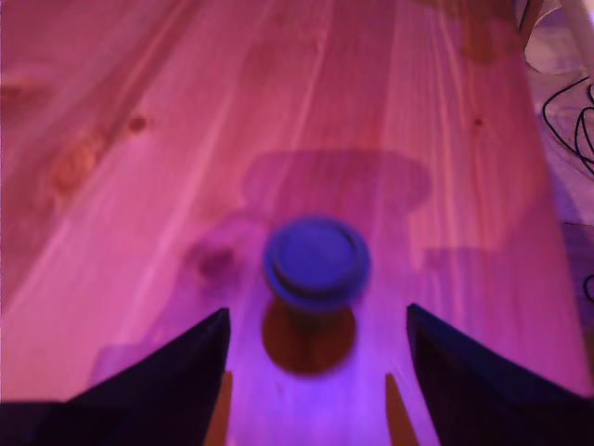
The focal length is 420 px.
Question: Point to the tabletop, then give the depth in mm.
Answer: (140, 139), 222 millimeters

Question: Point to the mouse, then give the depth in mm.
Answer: I don't see a mouse.

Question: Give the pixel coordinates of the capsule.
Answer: (316, 262)

